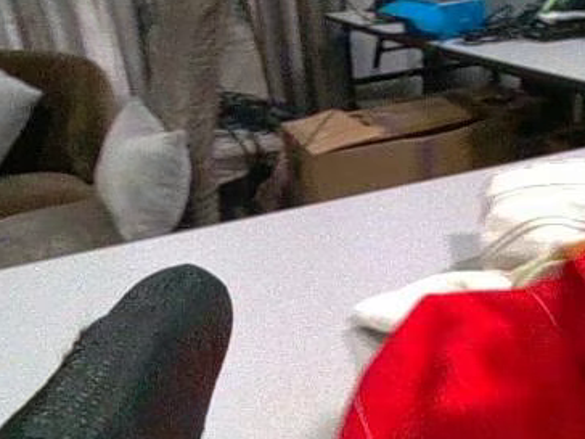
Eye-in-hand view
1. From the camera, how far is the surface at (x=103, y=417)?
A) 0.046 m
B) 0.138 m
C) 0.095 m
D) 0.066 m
D
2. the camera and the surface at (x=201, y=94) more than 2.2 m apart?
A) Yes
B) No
B
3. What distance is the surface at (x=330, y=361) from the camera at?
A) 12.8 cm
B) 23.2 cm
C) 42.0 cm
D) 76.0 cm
C
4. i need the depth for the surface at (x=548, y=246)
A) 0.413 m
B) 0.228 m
A
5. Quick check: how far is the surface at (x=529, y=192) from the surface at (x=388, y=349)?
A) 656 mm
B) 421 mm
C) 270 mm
C
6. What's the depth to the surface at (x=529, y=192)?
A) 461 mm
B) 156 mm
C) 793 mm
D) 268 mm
A
